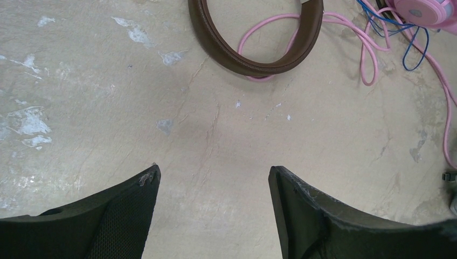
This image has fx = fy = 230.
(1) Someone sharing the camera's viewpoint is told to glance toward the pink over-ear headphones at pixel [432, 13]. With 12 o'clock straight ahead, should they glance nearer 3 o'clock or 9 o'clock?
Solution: 3 o'clock.
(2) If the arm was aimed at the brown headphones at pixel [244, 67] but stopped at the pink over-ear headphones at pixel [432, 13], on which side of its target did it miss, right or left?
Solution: Right.
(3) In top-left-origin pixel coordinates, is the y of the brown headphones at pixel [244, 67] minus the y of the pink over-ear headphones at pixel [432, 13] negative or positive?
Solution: Positive.
